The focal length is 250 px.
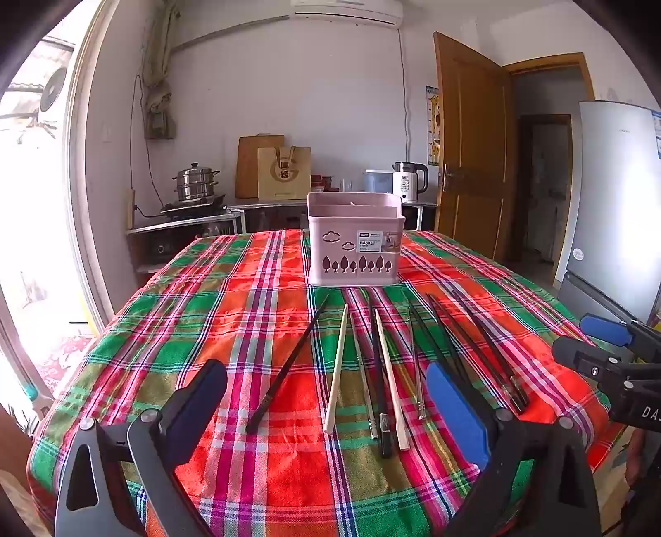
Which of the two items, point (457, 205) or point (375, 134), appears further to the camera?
point (375, 134)

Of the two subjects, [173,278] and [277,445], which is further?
[173,278]

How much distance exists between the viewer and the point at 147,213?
1.328 meters

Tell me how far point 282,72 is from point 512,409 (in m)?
2.017

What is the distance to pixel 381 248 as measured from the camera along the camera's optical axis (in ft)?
1.251

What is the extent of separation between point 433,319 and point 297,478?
0.253 m

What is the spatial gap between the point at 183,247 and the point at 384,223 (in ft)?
4.490

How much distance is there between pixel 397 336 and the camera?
282 millimetres

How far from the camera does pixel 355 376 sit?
0.744ft

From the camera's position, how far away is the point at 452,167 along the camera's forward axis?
4.235 ft

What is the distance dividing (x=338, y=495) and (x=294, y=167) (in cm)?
149.9

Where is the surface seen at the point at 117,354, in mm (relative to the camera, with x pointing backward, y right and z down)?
(-224, -256, 79)

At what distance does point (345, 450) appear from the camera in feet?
0.512

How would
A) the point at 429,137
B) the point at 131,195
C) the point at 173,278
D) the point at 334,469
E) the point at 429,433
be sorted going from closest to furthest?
the point at 334,469 < the point at 429,433 < the point at 173,278 < the point at 131,195 < the point at 429,137

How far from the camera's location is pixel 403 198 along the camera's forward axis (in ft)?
4.373

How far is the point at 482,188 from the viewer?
140.6 cm

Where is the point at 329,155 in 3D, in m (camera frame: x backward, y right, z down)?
(-1.586, 0.014, -0.921)

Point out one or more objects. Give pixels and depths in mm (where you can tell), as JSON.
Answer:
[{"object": "fridge", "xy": [616, 198]}, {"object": "white kettle", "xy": [409, 180], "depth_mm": 1281}, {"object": "pink utensil basket", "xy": [354, 240], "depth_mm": 374}, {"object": "plaid-covered table", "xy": [186, 314], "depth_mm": 313}, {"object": "paper bag", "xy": [284, 174], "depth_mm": 1354}, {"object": "wooden door", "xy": [471, 145], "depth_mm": 1250}]
